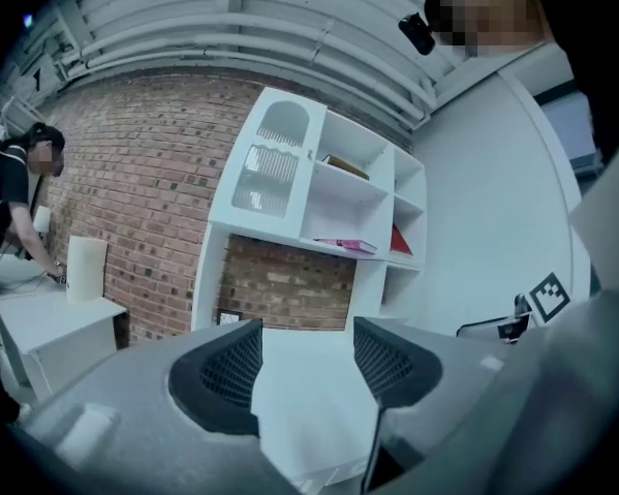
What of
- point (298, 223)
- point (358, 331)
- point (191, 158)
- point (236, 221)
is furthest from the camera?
point (191, 158)

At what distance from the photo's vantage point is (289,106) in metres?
0.532

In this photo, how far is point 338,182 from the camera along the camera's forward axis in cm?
68.0

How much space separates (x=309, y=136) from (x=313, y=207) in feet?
1.153

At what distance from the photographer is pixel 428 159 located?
103.8cm

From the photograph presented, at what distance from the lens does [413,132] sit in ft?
3.900

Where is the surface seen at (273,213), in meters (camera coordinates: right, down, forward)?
(-0.121, -0.113, 0.506)

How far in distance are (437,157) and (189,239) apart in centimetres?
182.4

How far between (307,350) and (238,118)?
1.390 m

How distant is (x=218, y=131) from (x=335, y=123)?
68.1 centimetres

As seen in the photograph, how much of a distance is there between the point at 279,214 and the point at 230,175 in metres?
0.209

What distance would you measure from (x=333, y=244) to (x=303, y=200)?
0.211 m

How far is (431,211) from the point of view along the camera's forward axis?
1003 mm

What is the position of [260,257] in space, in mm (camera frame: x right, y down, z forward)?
(-249, 54, 783)

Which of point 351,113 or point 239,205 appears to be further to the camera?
point 351,113

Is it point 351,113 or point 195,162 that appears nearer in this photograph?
point 195,162

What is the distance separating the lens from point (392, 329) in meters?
0.087

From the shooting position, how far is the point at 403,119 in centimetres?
96.9

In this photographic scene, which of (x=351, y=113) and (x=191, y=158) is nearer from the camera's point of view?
(x=191, y=158)

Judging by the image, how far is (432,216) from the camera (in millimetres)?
990

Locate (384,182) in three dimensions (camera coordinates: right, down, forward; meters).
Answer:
(0.386, -0.334, 0.713)

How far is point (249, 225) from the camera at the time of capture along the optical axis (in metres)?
0.468

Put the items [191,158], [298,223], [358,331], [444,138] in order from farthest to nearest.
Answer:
[444,138] > [191,158] > [298,223] > [358,331]
